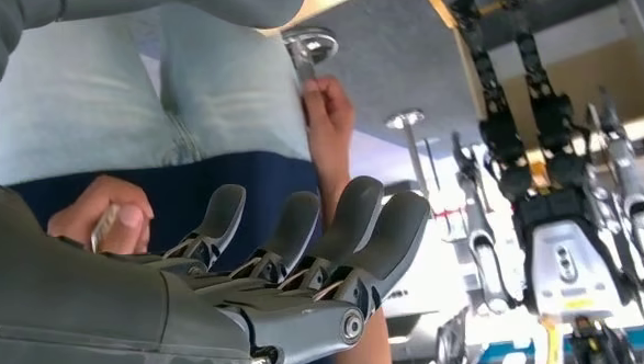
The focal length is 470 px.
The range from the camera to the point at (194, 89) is 55.0 cm.
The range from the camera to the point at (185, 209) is 43.5 cm.
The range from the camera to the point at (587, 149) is 185.2 cm.
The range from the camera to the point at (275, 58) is 58.9 cm.
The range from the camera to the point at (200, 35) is 57.5 cm.
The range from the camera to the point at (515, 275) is 178.7 cm.
